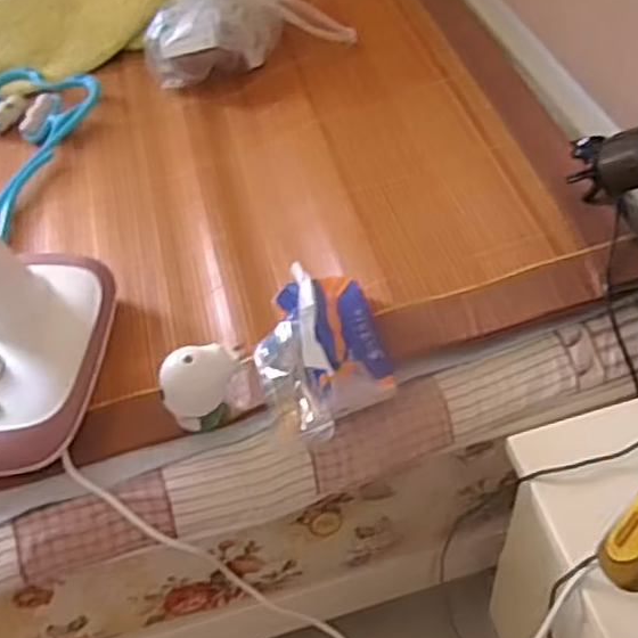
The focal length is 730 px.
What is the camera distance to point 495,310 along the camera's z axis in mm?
732

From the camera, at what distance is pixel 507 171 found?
33.08 inches

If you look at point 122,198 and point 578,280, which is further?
point 122,198

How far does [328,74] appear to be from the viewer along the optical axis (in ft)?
3.396

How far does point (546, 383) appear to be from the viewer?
70.9 centimetres

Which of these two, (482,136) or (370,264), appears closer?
(370,264)

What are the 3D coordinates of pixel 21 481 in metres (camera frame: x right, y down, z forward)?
(-0.282, 0.154, 0.701)

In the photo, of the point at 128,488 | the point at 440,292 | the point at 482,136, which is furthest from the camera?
the point at 482,136

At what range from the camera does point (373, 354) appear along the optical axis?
0.701 m

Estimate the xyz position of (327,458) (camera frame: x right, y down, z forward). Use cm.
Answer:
(0.8, 13.1, 68.8)

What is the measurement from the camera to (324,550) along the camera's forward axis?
31.03 inches

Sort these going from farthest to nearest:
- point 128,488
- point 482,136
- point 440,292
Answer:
1. point 482,136
2. point 440,292
3. point 128,488

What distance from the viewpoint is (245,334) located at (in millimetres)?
774

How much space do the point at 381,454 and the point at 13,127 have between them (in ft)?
2.476

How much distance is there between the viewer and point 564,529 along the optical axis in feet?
1.868

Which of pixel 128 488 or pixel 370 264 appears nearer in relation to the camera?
pixel 128 488

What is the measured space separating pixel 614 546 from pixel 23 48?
3.642ft

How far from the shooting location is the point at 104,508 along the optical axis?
67.1 centimetres

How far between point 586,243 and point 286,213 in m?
0.344

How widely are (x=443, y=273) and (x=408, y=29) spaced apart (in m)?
0.486

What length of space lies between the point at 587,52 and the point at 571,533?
1.983 feet

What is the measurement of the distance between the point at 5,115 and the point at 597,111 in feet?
2.693

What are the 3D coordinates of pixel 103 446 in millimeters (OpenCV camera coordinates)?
(-211, 124, 721)
